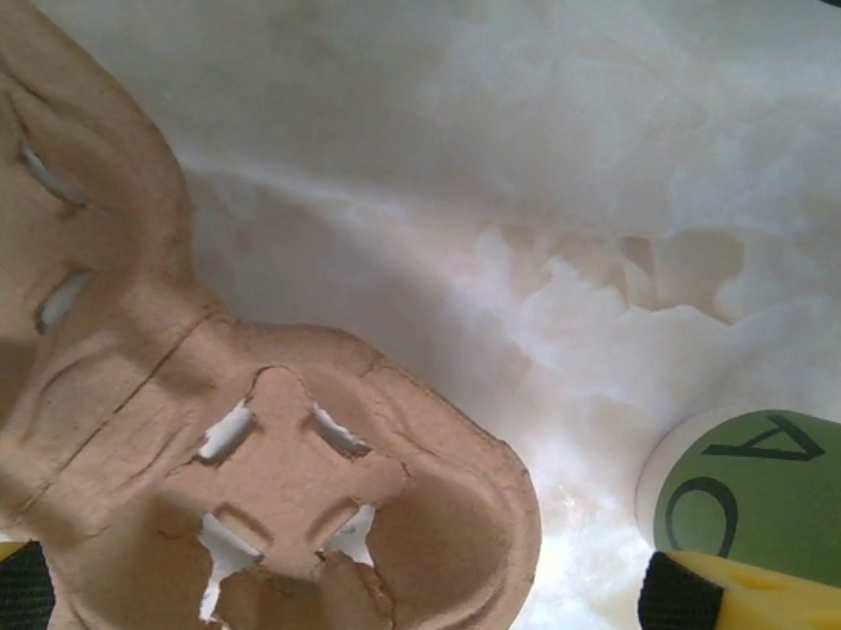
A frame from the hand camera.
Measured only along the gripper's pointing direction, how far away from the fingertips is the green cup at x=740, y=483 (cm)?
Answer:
Approximately 6.0 cm
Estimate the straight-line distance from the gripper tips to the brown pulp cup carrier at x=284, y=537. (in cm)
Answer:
Approximately 9.5 cm
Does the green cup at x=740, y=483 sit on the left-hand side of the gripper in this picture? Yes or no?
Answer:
No
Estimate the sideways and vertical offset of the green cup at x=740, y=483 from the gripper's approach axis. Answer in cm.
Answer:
Right 10.6 cm, then down 2.8 cm
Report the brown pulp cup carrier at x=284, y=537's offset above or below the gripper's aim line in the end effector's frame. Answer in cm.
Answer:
Down 5.8 cm
